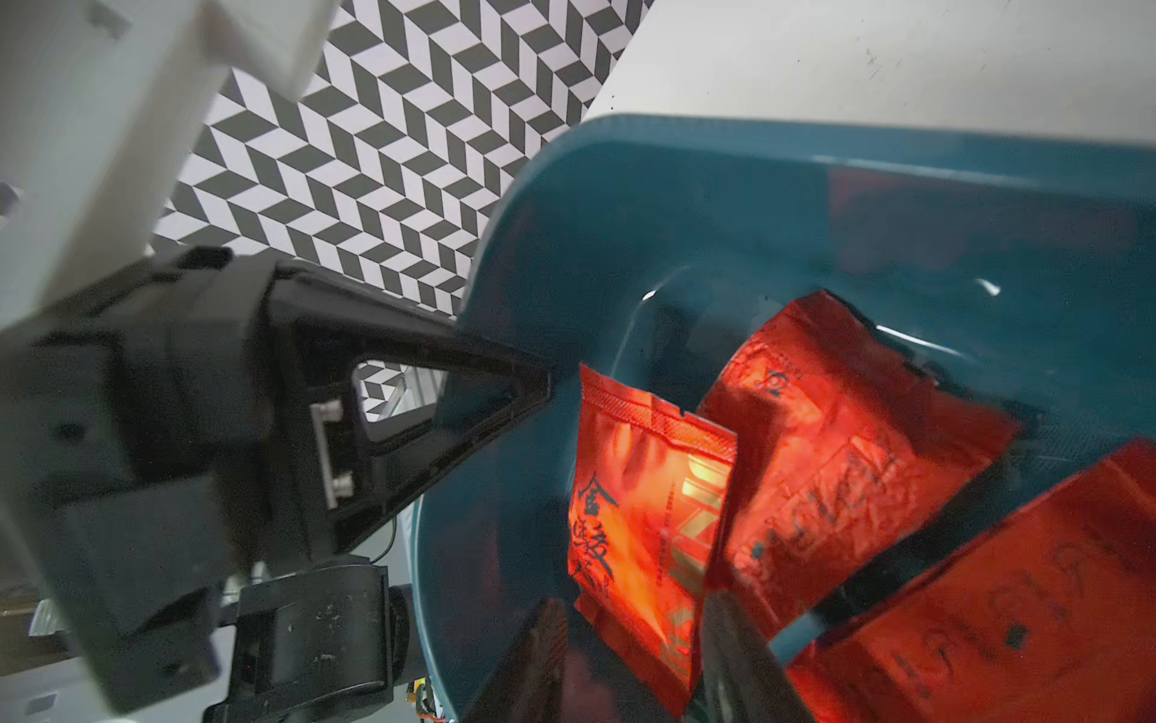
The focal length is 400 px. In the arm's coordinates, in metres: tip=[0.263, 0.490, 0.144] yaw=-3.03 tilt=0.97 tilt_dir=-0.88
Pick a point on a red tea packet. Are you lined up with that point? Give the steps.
Red tea packet: pixel (656, 458)
Where the gripper would land if lowered vertically: (675, 590)
Offset right in the picture ≈ 0.002 m
Offset up in the picture ≈ 0.034 m
Picture right, in the arm's axes = (cos(yaw), sin(yaw)) = (cos(-3.03), sin(-3.03)) = (-0.994, -0.111)
Picture up, in the arm's axes = (-sin(yaw), cos(yaw)) = (0.111, -0.994)
Move = offset right × picture right + offset up × picture up = 0.002 × (-0.994, -0.111) + 0.034 × (0.111, -0.994) = (0.002, -0.034) m
Goal = tip + move = (0.263, 0.490) + (0.002, -0.034) = (0.265, 0.456) m
Length of the move = √(0.002² + (-0.034)²) = 0.034 m
Lined up (within 0.02 m)? 0.034 ≥ 0.02, so no
